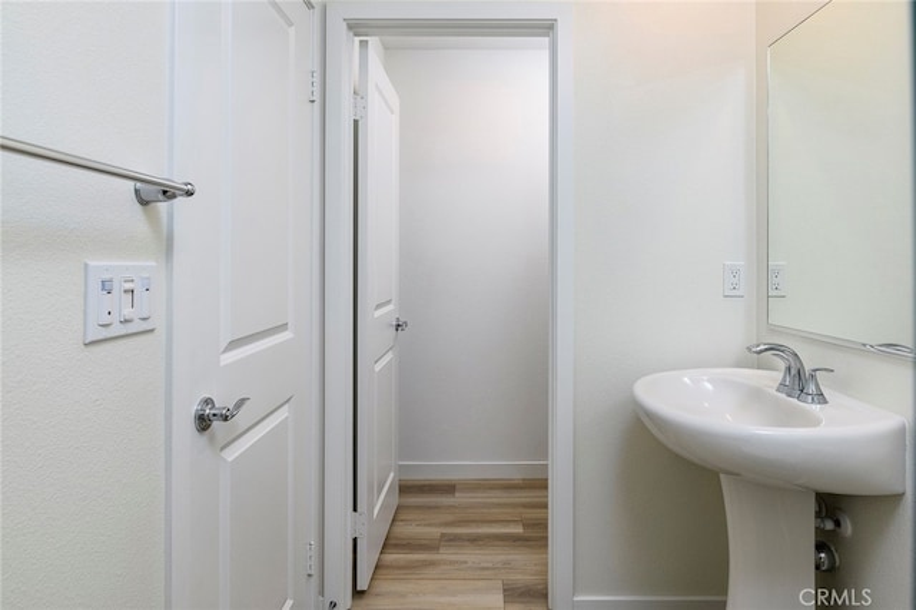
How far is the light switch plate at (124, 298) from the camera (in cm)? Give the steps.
Opposite edges: (118, 262), (118, 337)
Physical span: about 11.1 cm
Span in pixels = 337 - 262 = 75 px
Focal length: about 510 px
Depth = focal length * physical span / span in pixels = 510 * 11.1 / 75 = 75.5 cm
